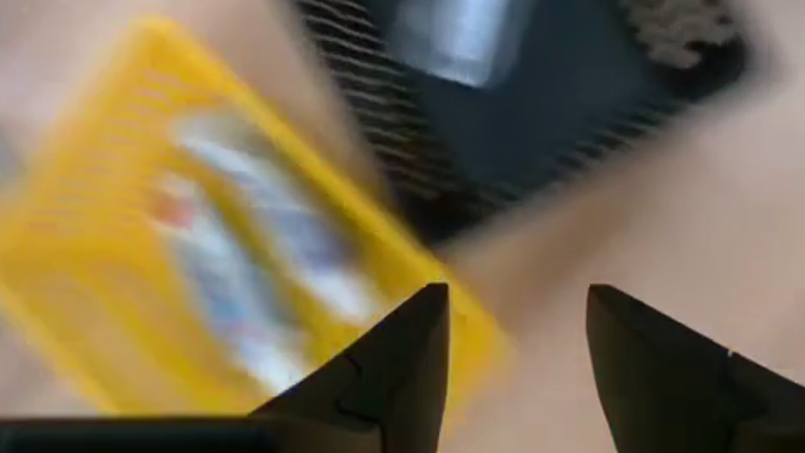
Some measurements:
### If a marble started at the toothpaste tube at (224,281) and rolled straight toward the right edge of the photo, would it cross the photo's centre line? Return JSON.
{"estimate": "yes"}

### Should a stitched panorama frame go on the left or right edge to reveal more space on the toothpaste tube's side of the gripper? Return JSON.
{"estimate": "left"}

